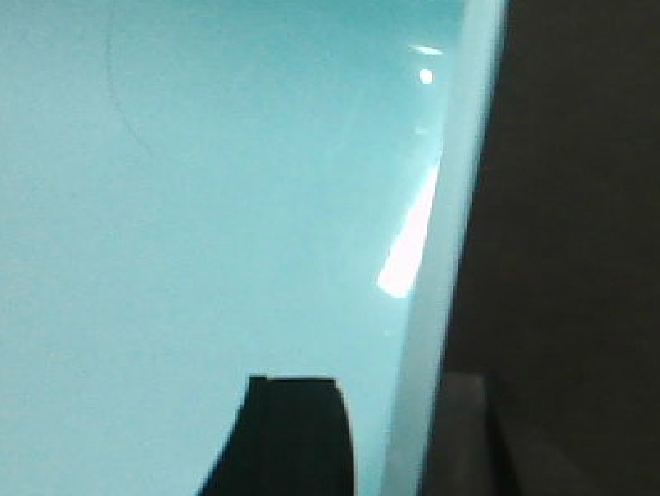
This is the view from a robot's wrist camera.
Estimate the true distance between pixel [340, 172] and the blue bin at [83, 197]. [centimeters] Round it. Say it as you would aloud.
Six centimetres.
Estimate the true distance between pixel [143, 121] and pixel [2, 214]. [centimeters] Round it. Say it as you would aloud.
Four centimetres.
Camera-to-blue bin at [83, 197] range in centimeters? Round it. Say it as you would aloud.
Twenty-one centimetres.
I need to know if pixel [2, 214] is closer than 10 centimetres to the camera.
No.
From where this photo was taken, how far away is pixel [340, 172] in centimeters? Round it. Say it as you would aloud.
Twenty-one centimetres.
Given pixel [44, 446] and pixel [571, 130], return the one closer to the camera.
Pixel [44, 446].
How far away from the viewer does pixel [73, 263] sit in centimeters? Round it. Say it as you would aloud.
Twenty-one centimetres.
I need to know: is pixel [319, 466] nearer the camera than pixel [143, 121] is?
Yes.
